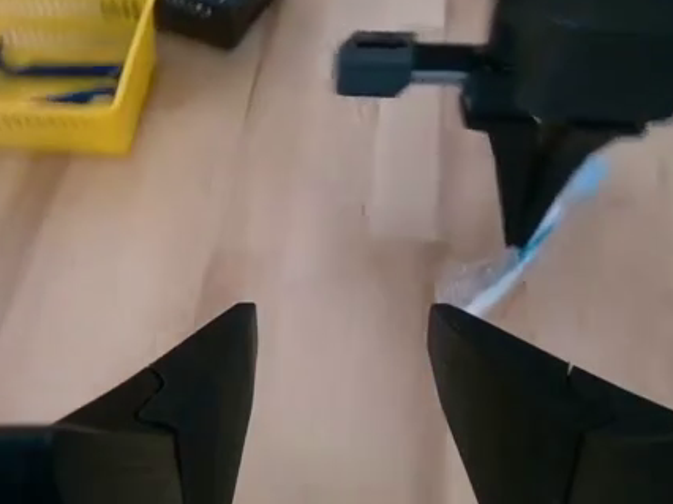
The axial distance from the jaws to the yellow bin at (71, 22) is 297 mm.
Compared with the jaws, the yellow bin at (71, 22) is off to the left.
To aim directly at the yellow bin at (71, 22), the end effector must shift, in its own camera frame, up.
